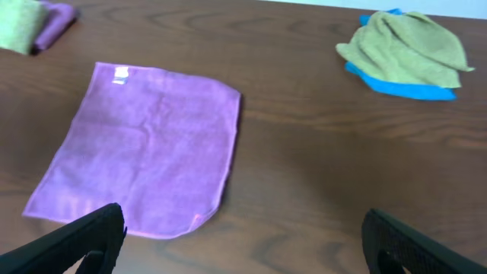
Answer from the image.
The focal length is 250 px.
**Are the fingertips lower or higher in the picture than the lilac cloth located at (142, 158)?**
lower

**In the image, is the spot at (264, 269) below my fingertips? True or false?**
true

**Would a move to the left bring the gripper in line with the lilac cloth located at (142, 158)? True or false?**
true

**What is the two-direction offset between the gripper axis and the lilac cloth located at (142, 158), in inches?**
left by 6.4 and down by 5.1

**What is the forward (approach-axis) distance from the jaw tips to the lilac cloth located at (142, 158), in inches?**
10.9

